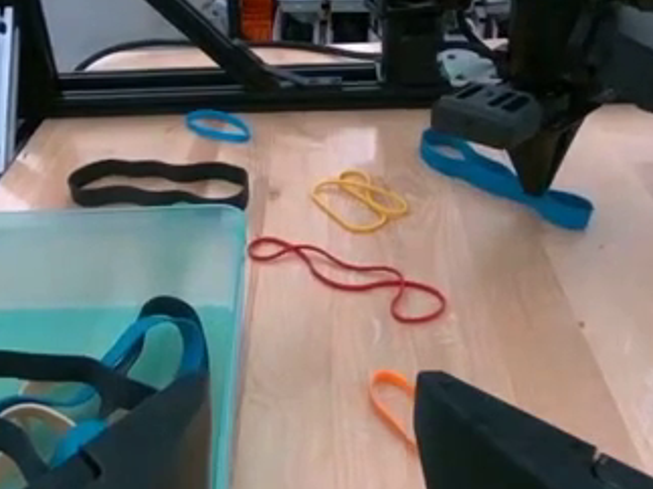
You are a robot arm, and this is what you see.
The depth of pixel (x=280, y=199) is 50cm.
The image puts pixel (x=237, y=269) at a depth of 38cm.
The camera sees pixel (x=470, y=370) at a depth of 36cm.
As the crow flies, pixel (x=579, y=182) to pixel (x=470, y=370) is 23cm.
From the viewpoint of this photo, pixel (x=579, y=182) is 52cm away.
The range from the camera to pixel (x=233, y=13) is 245cm.
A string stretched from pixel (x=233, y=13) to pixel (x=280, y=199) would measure 213cm.
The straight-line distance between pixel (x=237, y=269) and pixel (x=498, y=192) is 22cm.
